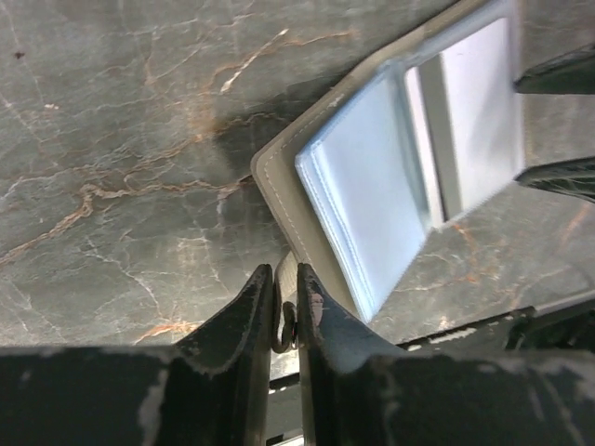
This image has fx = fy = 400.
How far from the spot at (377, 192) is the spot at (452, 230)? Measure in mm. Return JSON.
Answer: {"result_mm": 94}
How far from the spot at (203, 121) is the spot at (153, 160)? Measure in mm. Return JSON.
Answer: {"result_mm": 22}
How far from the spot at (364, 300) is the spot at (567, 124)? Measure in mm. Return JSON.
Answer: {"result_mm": 185}
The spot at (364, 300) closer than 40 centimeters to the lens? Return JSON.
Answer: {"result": true}
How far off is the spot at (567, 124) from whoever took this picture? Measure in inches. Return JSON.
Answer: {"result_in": 9.9}
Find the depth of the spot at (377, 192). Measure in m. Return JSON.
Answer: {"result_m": 0.166}
